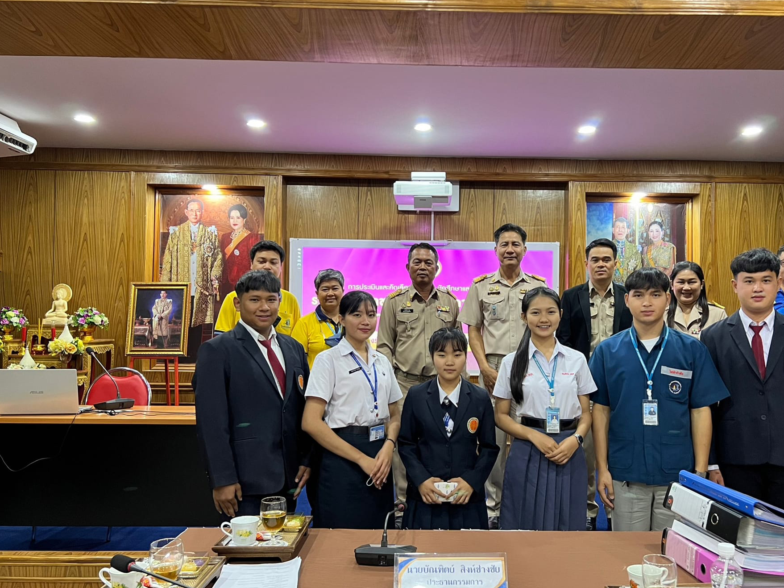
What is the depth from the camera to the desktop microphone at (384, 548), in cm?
155.9
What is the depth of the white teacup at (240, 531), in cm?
161.1
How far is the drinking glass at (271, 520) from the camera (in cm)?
172.0
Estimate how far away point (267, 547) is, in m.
1.57
